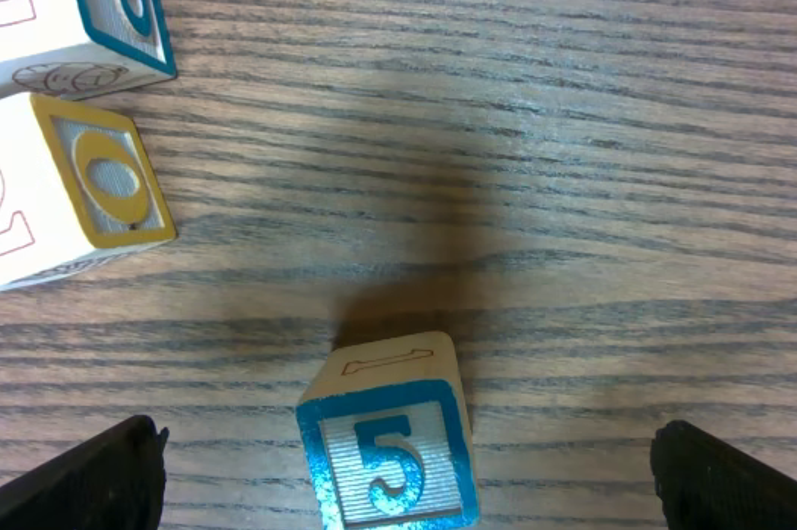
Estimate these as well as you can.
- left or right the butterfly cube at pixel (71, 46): Left
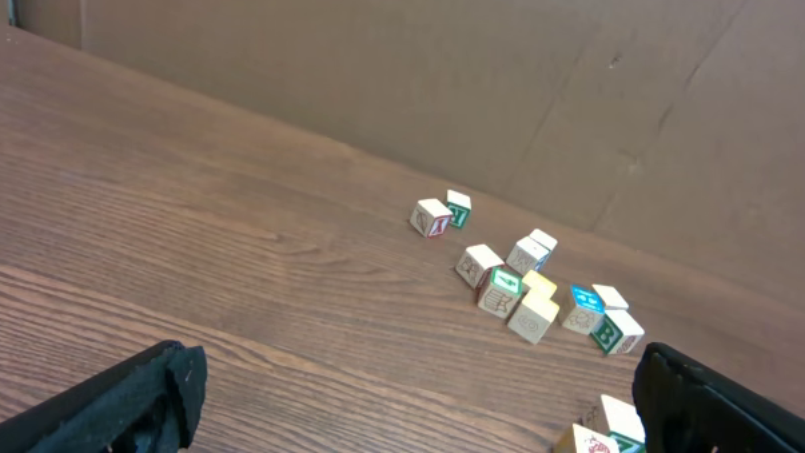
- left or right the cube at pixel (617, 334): Right
